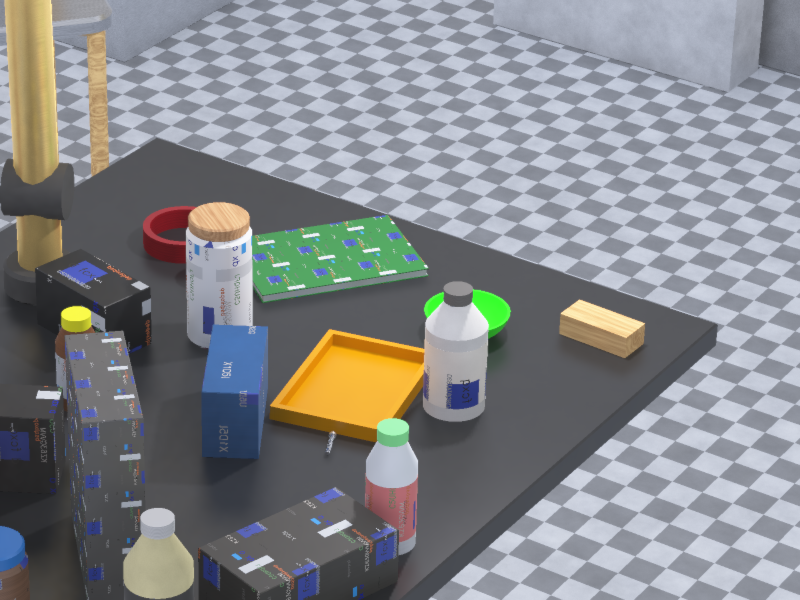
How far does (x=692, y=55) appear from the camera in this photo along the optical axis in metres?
5.354

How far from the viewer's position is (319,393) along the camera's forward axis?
3096mm

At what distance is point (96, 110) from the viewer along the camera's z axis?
454.7 centimetres

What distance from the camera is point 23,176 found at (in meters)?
3.184

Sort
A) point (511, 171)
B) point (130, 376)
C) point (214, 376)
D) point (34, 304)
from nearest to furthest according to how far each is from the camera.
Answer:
point (130, 376), point (214, 376), point (34, 304), point (511, 171)

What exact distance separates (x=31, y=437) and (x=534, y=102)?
2.523 metres

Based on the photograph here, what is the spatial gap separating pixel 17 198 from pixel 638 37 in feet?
7.866

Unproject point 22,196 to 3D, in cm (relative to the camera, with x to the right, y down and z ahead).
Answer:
(-40.5, -11.1, 318.8)

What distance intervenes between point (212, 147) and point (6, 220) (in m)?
0.426

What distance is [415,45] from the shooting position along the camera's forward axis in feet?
18.019

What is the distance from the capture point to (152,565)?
8.552ft

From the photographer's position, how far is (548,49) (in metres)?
5.491

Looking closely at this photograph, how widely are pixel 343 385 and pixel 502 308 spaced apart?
21.8cm

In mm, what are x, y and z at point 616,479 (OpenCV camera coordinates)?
(309, 256, 4242)

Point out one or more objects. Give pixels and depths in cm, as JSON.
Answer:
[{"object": "jar", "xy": [218, 269], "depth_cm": 311.4}]

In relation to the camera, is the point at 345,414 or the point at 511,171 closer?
the point at 345,414

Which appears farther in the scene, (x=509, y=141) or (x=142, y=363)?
(x=509, y=141)

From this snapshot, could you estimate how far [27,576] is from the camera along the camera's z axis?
2688mm
